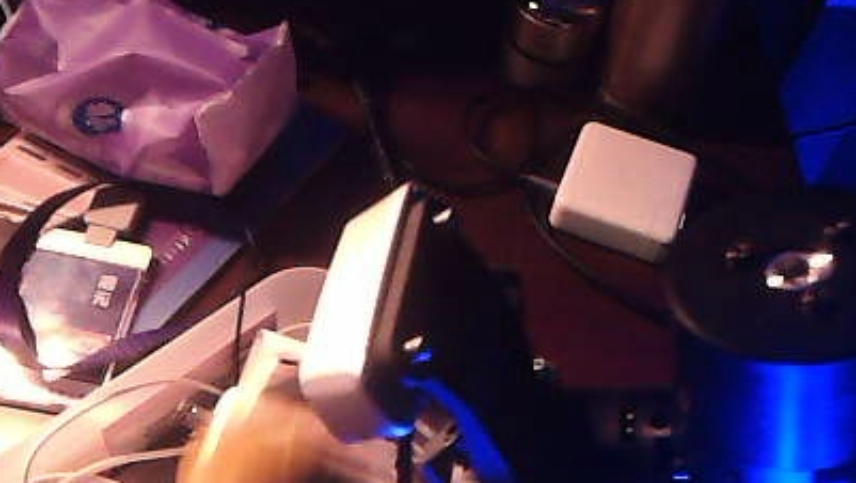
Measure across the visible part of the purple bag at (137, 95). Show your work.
Physical size: about 9.7 cm
Opposite edges: (110, 170), (171, 3)
Apparent size = sqrt((171 - 110)^2 + (170 - 3)^2) = 178 px
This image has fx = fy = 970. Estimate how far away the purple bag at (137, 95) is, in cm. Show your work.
Depth = focal length * physical size / apparent size = 970 * 9.7 / 178 = 52.9 cm
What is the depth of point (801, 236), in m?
0.247
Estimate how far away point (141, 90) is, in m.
0.526
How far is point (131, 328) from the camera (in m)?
0.534
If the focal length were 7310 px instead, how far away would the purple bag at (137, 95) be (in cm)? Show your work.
Depth = focal length * physical size / apparent size = 7310 * 9.7 / 178 = 398.4 cm
